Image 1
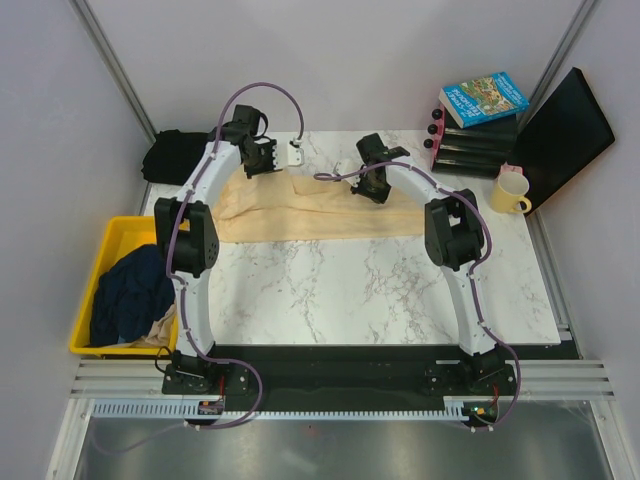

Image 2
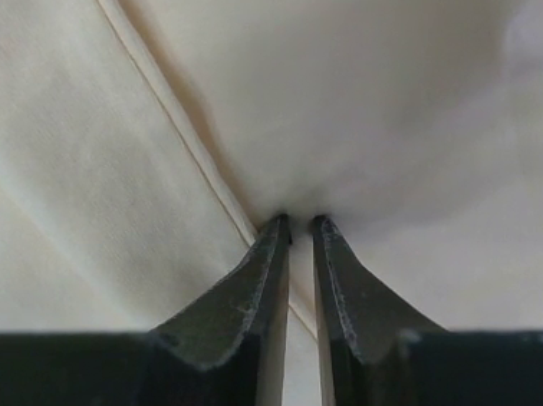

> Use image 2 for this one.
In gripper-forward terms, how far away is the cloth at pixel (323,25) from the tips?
That'd be 2.1 cm.
